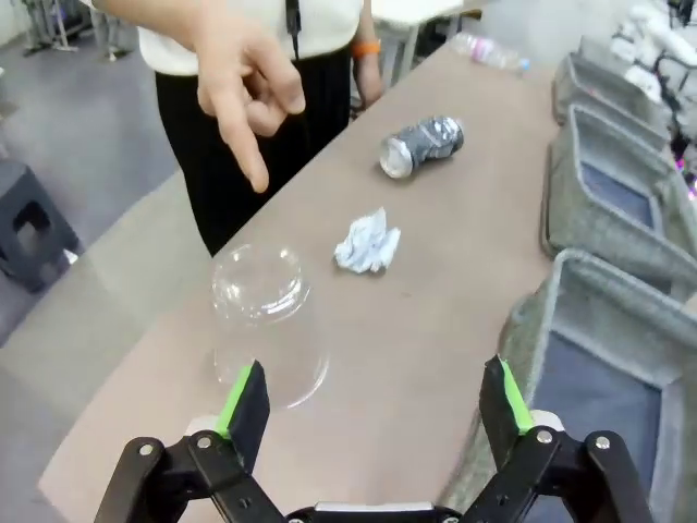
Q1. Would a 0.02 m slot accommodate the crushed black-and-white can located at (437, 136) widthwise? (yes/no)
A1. no

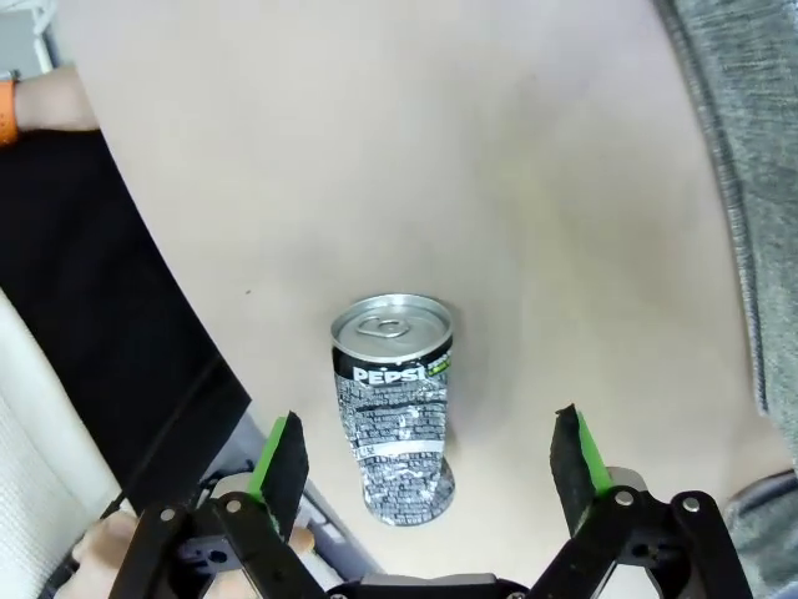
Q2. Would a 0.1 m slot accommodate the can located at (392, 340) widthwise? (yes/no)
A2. yes

